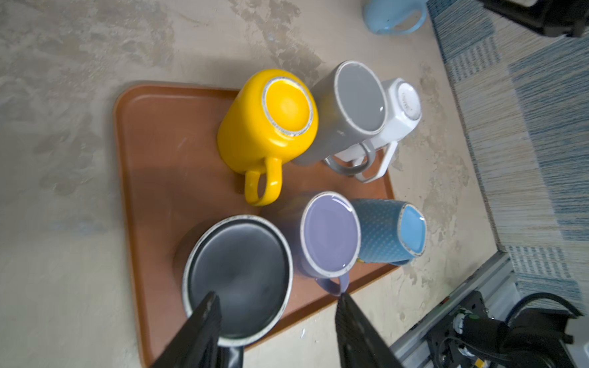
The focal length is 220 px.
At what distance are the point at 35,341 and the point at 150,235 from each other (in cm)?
10.1

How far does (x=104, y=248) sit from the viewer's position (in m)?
0.19

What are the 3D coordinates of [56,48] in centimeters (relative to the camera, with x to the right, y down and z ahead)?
(-22.5, -12.0, 19.2)

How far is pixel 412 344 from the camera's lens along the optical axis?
38.1 cm

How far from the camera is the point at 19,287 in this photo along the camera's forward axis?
16.0 centimetres

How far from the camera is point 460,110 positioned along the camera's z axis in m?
0.65

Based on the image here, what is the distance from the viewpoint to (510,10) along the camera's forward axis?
274mm

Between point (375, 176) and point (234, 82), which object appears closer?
point (234, 82)

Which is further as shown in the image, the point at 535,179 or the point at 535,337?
the point at 535,179

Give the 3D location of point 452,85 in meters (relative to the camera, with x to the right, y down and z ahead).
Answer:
(0.451, -0.266, 0.663)

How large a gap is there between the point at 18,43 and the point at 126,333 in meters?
0.26

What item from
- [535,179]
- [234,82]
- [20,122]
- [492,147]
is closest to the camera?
[20,122]

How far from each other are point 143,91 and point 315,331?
0.33 metres

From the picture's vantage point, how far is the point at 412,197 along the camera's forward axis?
44.6 cm

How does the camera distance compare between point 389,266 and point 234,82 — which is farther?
point 389,266

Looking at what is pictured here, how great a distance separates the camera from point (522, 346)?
1.160 ft

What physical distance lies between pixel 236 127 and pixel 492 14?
74.9cm

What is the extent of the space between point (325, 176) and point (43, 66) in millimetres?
325

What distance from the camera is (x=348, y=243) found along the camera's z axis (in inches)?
8.82

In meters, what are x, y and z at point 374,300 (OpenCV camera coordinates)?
(0.120, 0.165, 0.352)

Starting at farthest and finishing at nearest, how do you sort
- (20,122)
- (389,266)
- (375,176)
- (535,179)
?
1. (535,179)
2. (389,266)
3. (375,176)
4. (20,122)

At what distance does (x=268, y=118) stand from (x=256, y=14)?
23.2 cm

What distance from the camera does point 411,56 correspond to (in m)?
0.54
